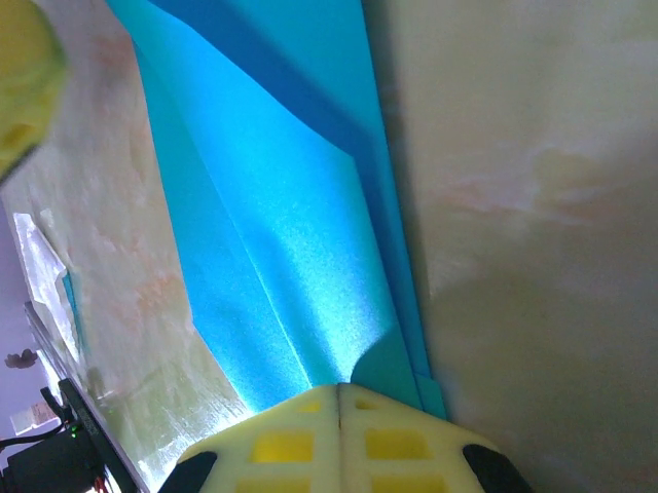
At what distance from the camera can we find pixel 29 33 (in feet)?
0.288

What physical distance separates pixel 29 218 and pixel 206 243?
1.012 feet

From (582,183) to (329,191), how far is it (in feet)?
0.136

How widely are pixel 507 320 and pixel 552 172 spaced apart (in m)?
0.023

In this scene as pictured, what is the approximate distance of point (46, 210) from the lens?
294 mm

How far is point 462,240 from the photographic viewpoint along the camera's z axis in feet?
0.209

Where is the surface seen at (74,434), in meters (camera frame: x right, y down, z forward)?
(-0.244, 0.178, 0.375)

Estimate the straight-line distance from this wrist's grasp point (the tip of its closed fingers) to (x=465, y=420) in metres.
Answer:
0.031

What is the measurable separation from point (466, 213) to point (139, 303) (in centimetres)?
17.4

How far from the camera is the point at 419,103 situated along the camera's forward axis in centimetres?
6.3

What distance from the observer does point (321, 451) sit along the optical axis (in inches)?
2.52

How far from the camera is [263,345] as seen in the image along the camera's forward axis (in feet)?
0.374

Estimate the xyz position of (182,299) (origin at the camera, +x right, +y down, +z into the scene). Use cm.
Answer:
(-5.7, 2.0, 15.1)

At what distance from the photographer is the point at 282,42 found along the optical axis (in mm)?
75

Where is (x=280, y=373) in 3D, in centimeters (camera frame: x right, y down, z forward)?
(-1.4, 3.5, 11.2)

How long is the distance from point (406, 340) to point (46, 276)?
353 millimetres

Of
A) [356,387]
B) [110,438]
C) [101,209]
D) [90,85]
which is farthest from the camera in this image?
[110,438]

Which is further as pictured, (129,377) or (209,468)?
(129,377)

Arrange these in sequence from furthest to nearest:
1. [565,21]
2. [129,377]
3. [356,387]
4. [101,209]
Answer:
[129,377]
[101,209]
[356,387]
[565,21]

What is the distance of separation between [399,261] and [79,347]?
0.357 metres

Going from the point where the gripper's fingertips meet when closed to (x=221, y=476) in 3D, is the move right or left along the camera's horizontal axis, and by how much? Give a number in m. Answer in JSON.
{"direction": "left", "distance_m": 0.018}

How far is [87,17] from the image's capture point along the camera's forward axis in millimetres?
150

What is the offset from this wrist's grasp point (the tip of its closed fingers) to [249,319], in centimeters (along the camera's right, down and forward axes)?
(-2.6, -1.5, 2.3)

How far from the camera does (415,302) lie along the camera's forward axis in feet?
0.237

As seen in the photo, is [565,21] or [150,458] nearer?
[565,21]

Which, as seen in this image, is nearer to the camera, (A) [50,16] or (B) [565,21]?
(B) [565,21]

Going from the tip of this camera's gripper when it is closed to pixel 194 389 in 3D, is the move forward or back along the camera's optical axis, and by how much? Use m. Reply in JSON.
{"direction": "forward", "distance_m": 0.073}
